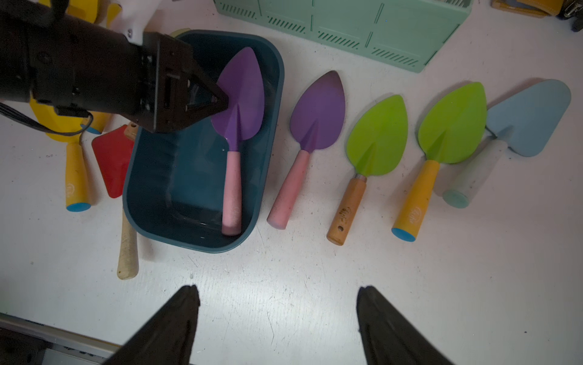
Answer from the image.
Input: For pointing straight at the purple shovel near 242,94, is the needed shift up or down in the camera frame?
Output: up
Input: Could you estimate how far the storage box near 192,180 is from the fingertips of the gripper? A rough figure will do.
Output: 25 cm
Input: Figure out whether the purple shovel near 242,94 lies left or right of the hand.
Output: left
Input: If the hand keeps moving straight where it points, how far until the fingertips are level with the purple shovel near 242,94? A rough figure will do.
Output: 22 cm
